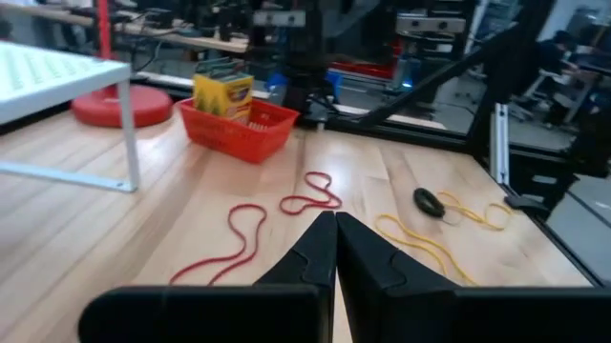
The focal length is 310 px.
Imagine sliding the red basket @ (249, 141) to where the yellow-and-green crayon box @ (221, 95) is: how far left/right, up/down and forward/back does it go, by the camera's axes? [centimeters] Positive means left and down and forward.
4.1, -6.5, 0.9
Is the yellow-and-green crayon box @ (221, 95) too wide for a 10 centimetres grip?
no
